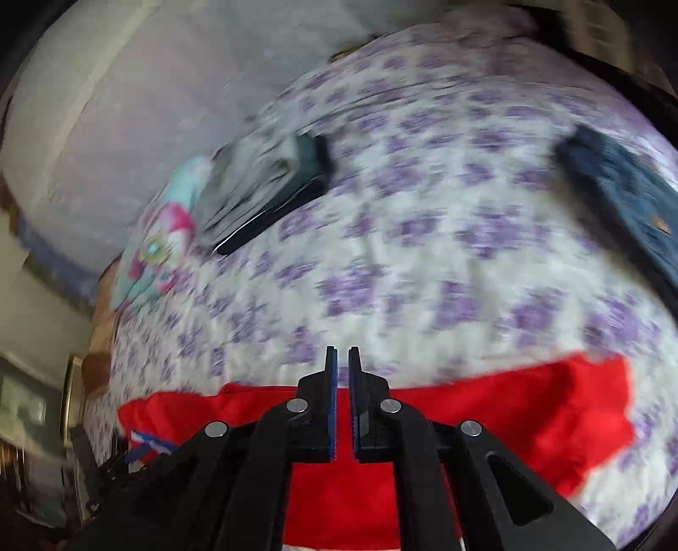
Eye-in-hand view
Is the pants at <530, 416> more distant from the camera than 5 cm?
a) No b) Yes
b)
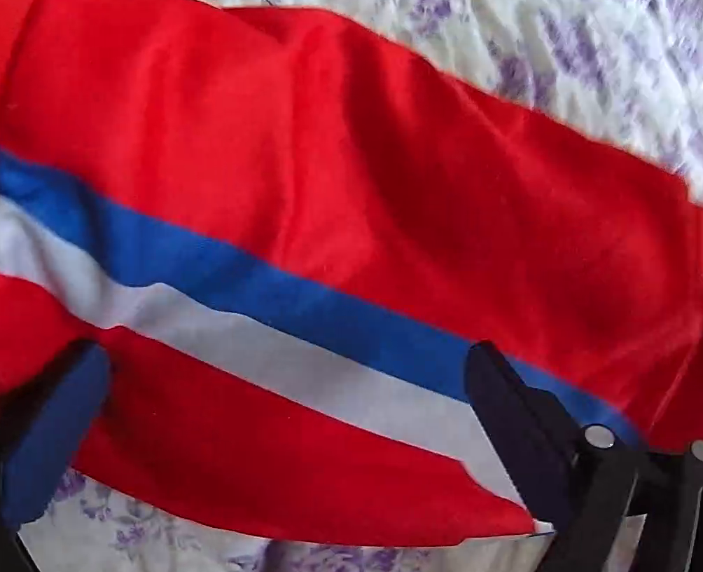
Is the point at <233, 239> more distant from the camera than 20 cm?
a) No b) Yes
a)
